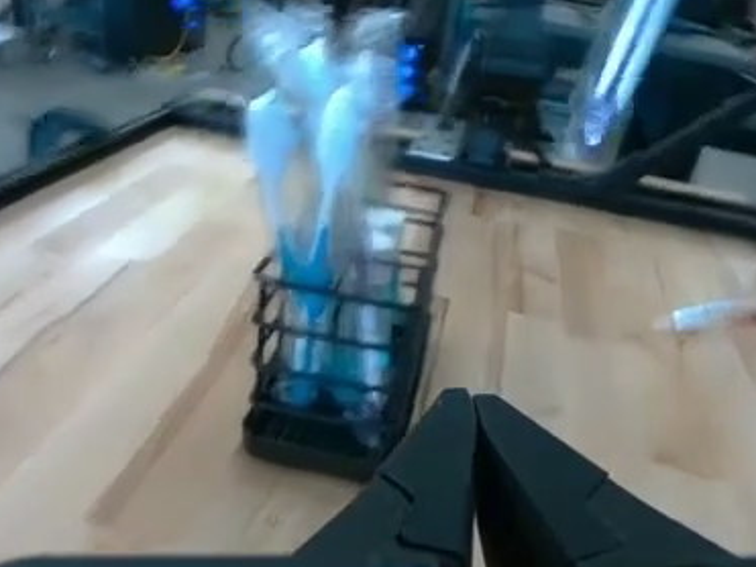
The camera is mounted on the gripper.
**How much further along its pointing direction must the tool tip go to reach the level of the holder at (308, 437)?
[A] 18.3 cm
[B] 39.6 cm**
[A]

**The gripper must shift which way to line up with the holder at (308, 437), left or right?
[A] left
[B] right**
[A]

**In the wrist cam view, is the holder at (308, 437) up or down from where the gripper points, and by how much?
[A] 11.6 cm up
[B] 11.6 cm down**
[B]

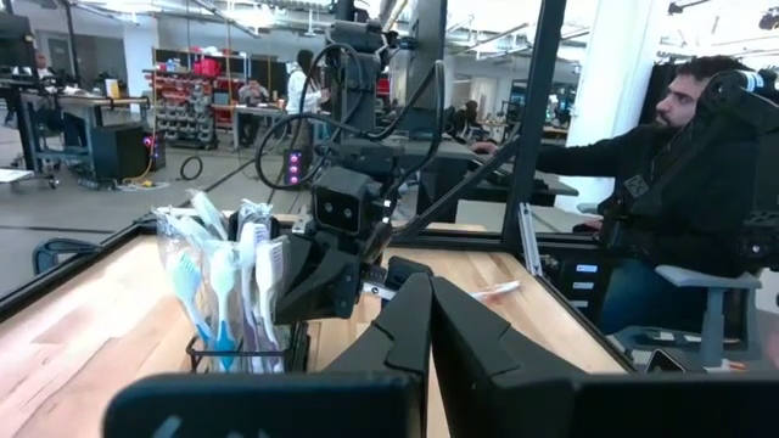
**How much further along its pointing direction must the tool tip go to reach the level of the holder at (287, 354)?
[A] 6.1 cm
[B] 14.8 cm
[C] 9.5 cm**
[B]

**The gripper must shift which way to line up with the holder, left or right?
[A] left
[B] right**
[A]

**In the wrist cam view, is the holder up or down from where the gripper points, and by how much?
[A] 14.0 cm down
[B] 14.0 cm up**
[A]

